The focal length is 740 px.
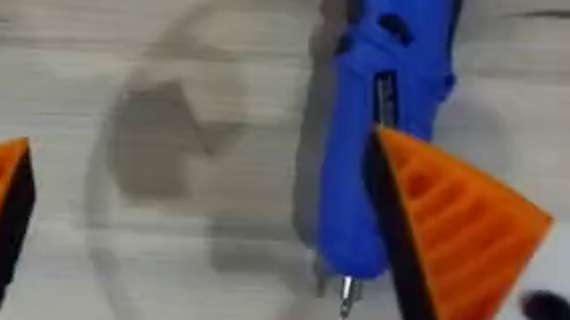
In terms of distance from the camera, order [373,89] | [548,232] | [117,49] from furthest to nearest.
[117,49]
[373,89]
[548,232]

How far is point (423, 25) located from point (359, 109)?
0.04 meters

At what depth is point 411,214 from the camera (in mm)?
151

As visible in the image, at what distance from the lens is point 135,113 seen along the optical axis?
36.1 centimetres

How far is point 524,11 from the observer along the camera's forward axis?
0.37 m

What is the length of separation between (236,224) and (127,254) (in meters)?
0.06

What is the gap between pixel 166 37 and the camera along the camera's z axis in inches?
14.02

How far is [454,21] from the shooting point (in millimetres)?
337

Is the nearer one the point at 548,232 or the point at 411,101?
the point at 548,232

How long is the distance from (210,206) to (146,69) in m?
0.08

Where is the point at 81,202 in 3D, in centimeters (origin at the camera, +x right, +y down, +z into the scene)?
(-10.3, 2.2, 36.6)

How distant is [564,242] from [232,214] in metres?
0.25

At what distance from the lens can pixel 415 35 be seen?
326 millimetres

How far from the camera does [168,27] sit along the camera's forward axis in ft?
1.17

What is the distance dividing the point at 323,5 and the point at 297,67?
3.3 centimetres

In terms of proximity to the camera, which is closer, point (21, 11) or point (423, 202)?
point (423, 202)

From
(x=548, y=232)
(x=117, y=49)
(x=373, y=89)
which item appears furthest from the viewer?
(x=117, y=49)

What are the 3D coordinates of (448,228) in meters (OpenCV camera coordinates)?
(0.030, 0.013, 0.147)

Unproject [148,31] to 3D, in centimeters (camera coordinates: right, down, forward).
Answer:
(-6.7, -6.4, 35.5)

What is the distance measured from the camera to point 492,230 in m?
0.15

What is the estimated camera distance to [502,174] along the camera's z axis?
38.2 centimetres

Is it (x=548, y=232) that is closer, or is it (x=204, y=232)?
(x=548, y=232)
